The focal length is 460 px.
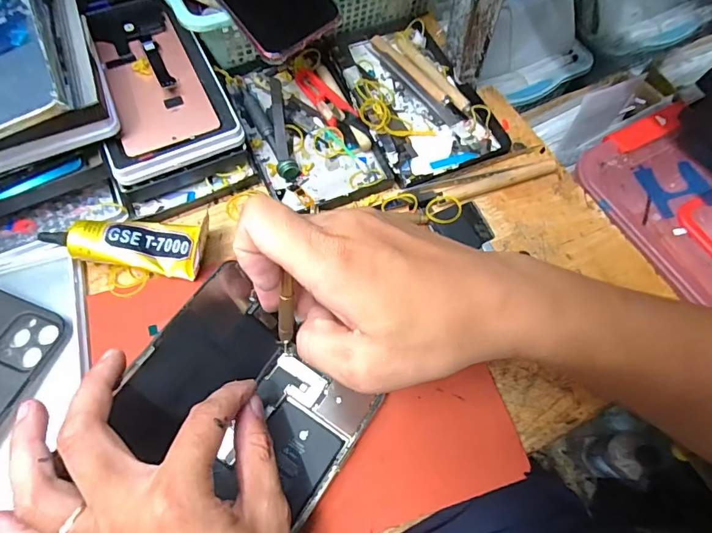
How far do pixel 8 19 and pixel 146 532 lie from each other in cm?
35.6

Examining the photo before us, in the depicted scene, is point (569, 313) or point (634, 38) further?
point (634, 38)

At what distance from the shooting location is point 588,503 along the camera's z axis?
2.622ft

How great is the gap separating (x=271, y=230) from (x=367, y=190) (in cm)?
18.2

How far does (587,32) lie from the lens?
0.595 m

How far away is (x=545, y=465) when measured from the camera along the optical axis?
0.828 meters

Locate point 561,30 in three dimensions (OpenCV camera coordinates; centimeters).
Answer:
(25.5, -29.4, 57.6)

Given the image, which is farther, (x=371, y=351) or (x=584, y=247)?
(x=584, y=247)

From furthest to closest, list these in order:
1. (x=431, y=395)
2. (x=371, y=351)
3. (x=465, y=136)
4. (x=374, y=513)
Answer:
(x=465, y=136), (x=431, y=395), (x=374, y=513), (x=371, y=351)

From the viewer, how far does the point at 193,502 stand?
0.200 metres

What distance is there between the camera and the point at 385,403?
0.302 m

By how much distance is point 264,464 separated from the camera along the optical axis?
24.3 centimetres

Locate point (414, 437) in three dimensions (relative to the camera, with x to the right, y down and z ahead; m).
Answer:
(0.037, 0.109, 0.295)

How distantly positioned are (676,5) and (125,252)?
73.6 centimetres

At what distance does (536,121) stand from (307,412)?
0.418 metres

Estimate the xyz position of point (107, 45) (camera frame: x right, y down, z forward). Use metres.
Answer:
(-0.204, -0.182, 0.381)

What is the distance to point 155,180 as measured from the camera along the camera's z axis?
1.160 ft

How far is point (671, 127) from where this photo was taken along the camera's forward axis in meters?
0.442

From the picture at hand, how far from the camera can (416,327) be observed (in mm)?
207

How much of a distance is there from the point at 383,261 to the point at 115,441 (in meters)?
0.150

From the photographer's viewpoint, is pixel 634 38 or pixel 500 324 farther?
pixel 634 38

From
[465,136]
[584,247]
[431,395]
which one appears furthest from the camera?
[465,136]

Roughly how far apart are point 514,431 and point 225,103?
0.315 meters
